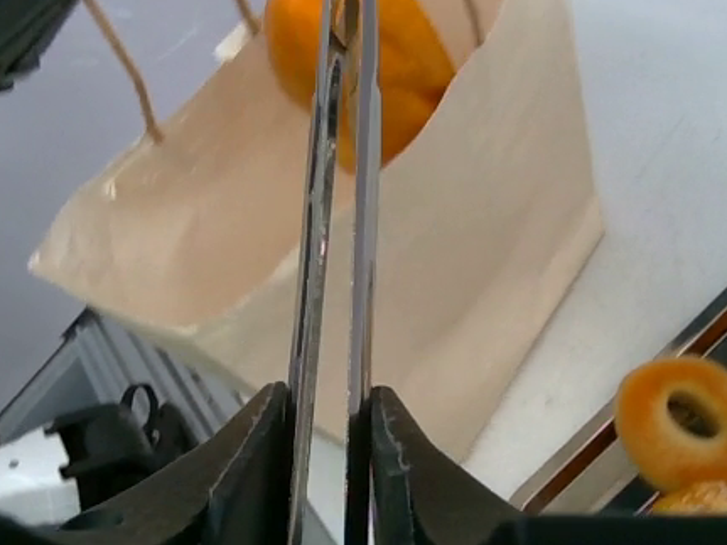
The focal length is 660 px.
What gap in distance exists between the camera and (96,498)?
506mm

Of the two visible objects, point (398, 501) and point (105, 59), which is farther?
point (105, 59)

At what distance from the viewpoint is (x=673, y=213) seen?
509mm

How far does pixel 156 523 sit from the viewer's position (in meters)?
0.070

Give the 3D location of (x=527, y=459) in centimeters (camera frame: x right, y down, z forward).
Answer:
(12.2, 13.9, 48.2)

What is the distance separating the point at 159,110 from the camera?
72.9cm

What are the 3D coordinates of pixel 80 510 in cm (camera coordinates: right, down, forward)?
(-22.2, 18.6, 49.9)

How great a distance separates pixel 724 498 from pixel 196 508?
355 millimetres

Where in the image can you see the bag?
[457, 248]

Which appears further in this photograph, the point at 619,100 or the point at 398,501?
the point at 619,100

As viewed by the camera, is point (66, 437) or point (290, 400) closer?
point (290, 400)

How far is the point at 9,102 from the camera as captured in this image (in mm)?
636

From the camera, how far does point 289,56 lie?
0.266m

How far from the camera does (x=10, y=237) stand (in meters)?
0.706

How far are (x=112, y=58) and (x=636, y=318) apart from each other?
1.792ft

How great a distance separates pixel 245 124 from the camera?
0.334 metres

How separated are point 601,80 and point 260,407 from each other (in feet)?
1.824

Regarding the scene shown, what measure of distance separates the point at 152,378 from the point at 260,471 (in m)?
0.657
